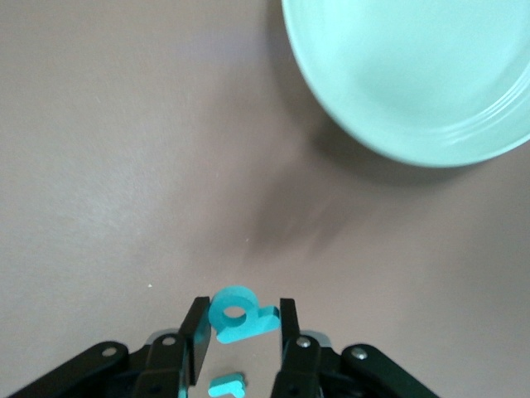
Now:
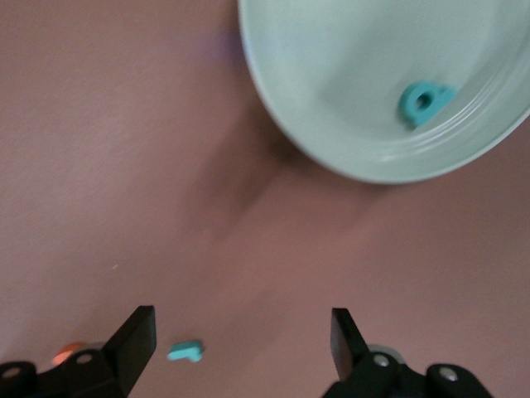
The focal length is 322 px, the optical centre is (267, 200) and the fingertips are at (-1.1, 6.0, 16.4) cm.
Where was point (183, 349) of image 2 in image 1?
[225, 383]
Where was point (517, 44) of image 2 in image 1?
out of view
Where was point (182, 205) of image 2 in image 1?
[222, 211]
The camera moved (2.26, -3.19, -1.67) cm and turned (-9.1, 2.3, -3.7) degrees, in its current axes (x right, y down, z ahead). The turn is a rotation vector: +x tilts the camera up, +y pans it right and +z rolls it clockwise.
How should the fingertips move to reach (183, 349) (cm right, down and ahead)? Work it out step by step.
In image 1: (225, 383)
Lens distortion: small
With the camera's turn undone = (225, 383) rotated by (9.1, -2.3, 3.7) degrees = (206, 318)
Parallax in y = 318 - 349 = -31 px
Pixels from centre = 318 - 200 = 118 px
Depth = (focal length * move down - pixels from centre * move ahead) / parallax = (322 * (-3.19) - 118 * (-1.67)) / (-31) = (-1027.18 - (-197.06)) / (-31) = -830.12 / (-31) = 26.8 cm
Right of the camera ~ -7.1 cm
Down from the camera ~ 12.6 cm
From the fingertips = (right, down, depth) - fingertips = (-7.1, 12.6, 26.8) - (-1.1, 6.0, 16.4) = (-6.0, 6.6, 10.4) cm
Is that point where the fingertips would close? no
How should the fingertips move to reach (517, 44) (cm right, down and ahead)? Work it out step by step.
In image 1: out of view, so can't triangulate
Depth by eye ~ 20.0 cm
Right of the camera ~ 15.8 cm
Down from the camera ~ -9.8 cm
From the fingertips = (right, down, depth) - fingertips = (15.8, -9.8, 20.0) - (-1.1, 6.0, 16.4) = (16.9, -15.8, 3.6) cm
Is that point where the fingertips would close? no
